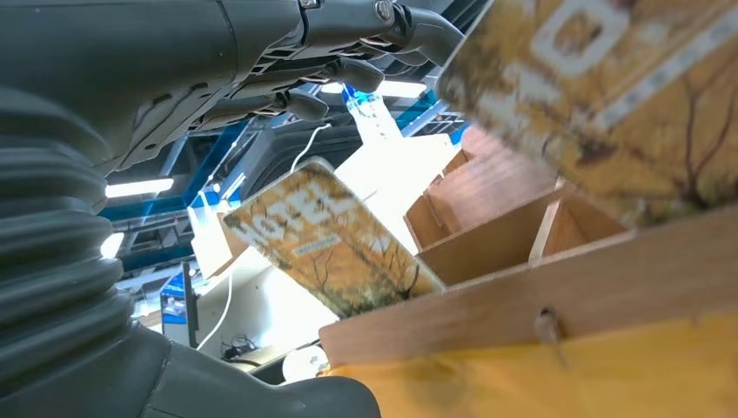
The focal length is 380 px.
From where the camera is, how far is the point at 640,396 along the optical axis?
0.193 ft

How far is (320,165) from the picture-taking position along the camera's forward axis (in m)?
0.078

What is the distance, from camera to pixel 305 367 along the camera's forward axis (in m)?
0.354
